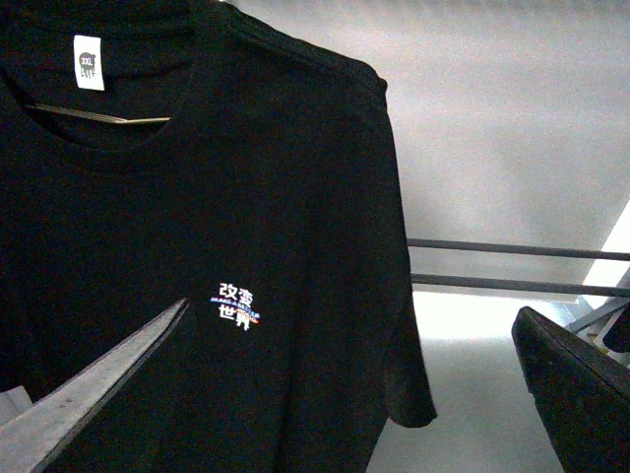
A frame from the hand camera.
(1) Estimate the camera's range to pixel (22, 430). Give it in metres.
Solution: 0.060
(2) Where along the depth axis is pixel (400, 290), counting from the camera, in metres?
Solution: 0.311
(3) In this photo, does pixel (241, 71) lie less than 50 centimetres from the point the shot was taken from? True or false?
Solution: True.
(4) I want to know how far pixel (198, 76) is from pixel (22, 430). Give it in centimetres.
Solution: 21.8
